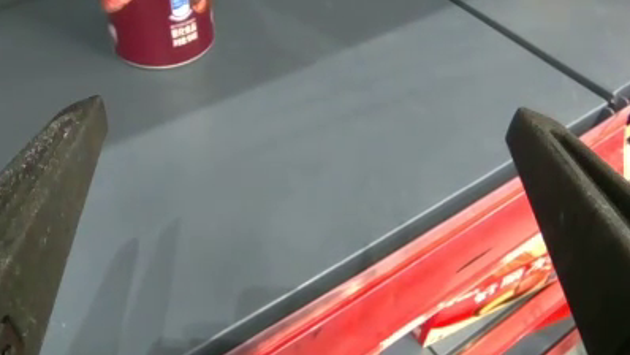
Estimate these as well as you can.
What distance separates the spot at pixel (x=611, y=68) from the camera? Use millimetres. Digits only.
316
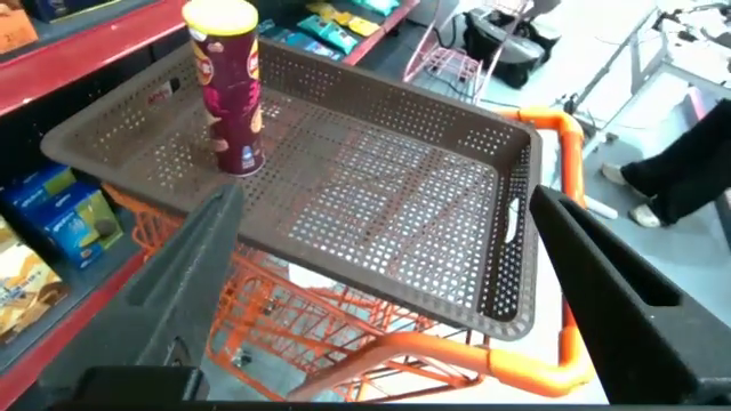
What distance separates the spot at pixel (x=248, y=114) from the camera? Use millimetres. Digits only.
436
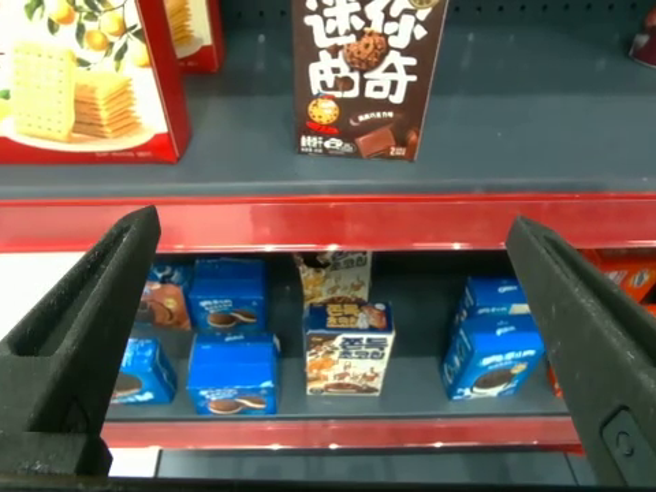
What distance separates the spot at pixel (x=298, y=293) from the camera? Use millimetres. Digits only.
705
